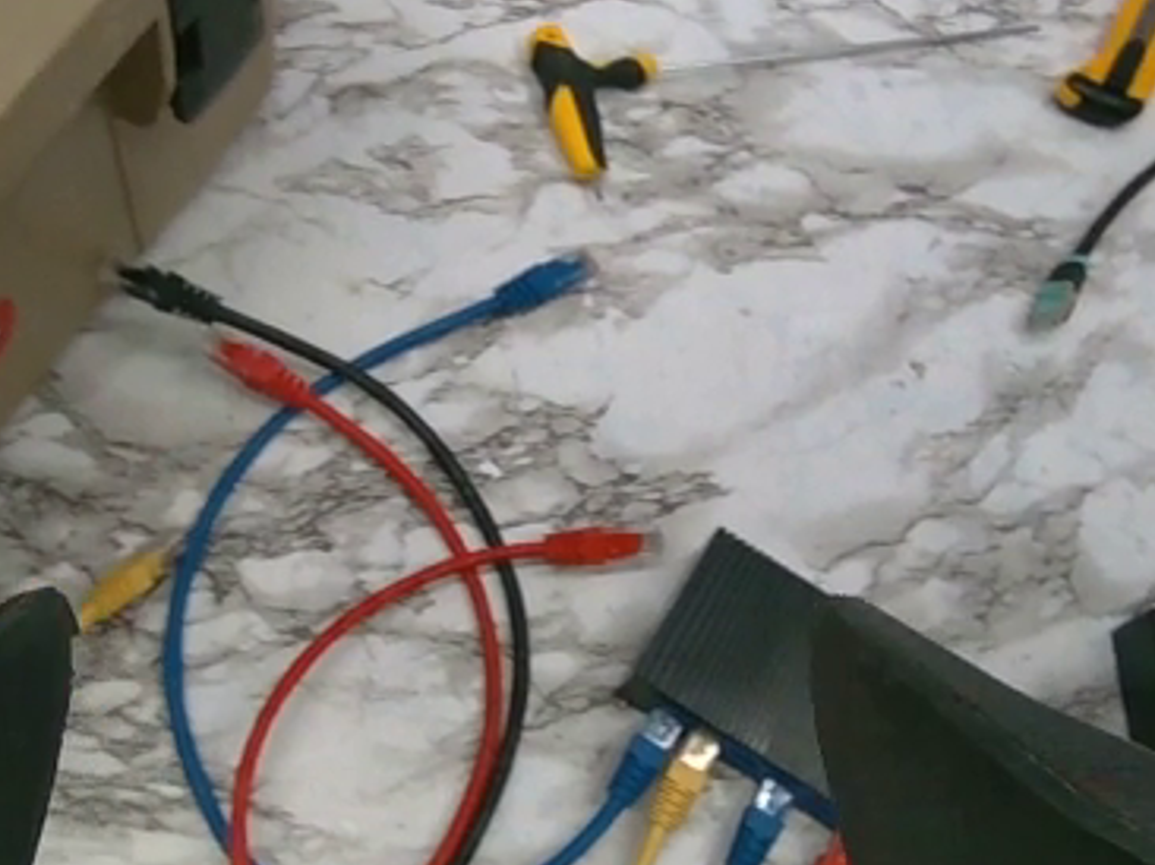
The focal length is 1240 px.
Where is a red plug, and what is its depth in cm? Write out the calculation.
Position in the image: (250, 364)
Edge pixels: (216, 348), (309, 394)
Span in the image = sqrt((309 - 216)**2 + (394 - 348)**2) = 104 px
Real span ~ 3.8 cm
Depth = focal length * real span / span in the image = 1240 * 3.8 / 104 = 45.3 cm
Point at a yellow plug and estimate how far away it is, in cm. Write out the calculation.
Position in the image: (686, 775)
Edge pixels: (660, 829), (707, 736)
Span in the image = sqrt((707 - 660)**2 + (829 - 736)**2) = 104 px
Real span ~ 3.5 cm
Depth = focal length * real span / span in the image = 1240 * 3.5 / 104 = 41.7 cm
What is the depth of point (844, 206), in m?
0.540
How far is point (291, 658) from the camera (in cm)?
43.1
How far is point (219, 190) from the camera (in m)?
0.506
